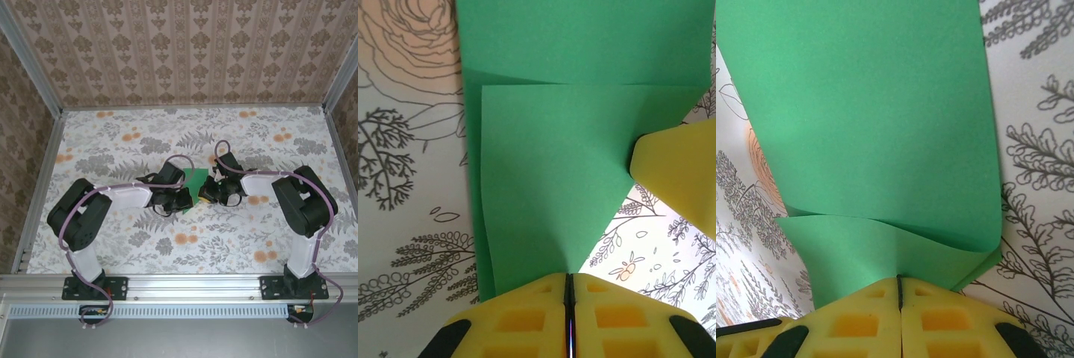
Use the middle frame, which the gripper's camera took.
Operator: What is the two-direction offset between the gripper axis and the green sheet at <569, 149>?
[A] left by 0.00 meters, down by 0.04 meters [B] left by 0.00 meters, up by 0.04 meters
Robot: [B] left by 0.00 meters, up by 0.04 meters
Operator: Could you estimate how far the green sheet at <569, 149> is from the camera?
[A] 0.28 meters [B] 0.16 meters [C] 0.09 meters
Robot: [C] 0.09 meters
